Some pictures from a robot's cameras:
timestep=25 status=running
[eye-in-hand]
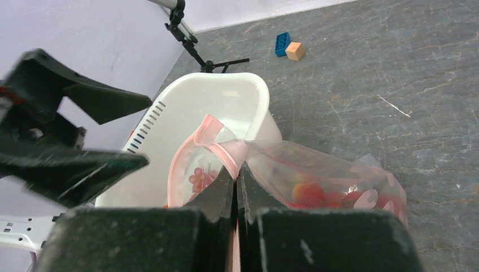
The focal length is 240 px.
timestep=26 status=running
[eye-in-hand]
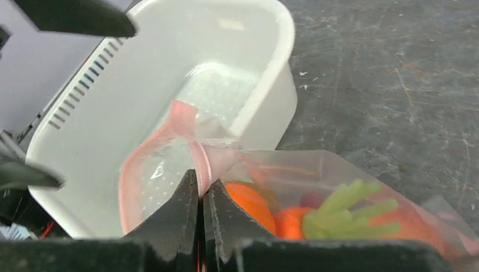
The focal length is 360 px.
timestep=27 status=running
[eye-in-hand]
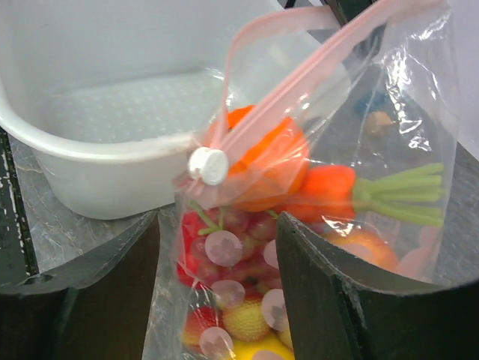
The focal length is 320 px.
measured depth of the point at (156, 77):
19 inches
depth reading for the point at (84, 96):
17 inches
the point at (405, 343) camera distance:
2 inches
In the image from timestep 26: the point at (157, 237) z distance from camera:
3 inches
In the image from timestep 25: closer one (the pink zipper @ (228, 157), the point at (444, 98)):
the pink zipper @ (228, 157)
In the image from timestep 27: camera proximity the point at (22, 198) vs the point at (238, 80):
the point at (22, 198)
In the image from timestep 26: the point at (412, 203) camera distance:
16 inches
